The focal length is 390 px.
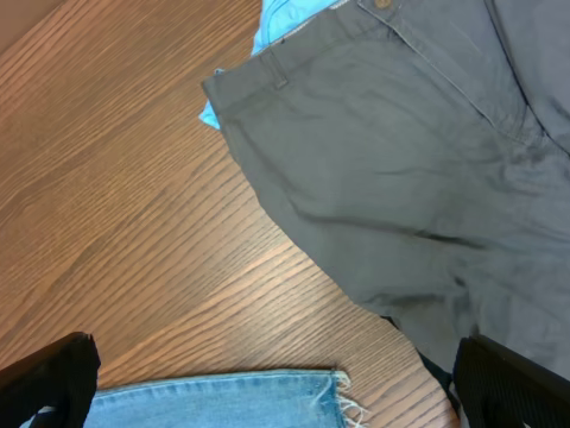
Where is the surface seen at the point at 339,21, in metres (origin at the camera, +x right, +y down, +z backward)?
(0.050, -0.179, -0.359)

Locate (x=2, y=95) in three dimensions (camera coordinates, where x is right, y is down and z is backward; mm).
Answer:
(-331, -139, -439)

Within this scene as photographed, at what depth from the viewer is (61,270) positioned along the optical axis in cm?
41.9

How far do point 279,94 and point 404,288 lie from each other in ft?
0.68

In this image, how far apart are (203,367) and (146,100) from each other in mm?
289

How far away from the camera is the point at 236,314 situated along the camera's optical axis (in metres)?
0.39

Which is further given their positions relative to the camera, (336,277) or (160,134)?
(160,134)

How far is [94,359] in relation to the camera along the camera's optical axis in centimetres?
9.3

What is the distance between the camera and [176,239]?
401mm

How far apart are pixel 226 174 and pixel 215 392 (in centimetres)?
22.0

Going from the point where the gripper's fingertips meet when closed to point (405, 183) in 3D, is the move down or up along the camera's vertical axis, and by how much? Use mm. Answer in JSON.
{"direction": "up", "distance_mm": 61}

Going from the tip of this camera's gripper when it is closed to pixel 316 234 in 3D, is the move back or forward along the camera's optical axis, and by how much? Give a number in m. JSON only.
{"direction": "forward", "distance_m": 0.242}

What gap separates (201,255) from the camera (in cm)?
39.6

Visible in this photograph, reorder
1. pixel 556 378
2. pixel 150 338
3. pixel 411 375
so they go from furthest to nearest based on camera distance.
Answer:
pixel 150 338 > pixel 411 375 > pixel 556 378

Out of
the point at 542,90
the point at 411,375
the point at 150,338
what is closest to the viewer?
the point at 542,90

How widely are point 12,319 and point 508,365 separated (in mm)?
505

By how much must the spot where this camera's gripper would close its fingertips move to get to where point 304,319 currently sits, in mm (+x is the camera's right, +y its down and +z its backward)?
(21, 68, -283)

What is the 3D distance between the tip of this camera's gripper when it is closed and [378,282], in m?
0.25

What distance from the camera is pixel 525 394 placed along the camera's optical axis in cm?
7.0

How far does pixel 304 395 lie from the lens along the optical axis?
37.0 centimetres

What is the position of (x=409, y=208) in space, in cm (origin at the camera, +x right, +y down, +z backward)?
(10.7, -0.5, -33.5)

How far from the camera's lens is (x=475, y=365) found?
0.09 m

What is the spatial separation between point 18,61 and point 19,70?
0.038ft

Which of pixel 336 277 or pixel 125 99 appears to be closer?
pixel 336 277

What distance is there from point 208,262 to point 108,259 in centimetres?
11.3

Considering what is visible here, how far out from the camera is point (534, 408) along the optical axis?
0.07 meters
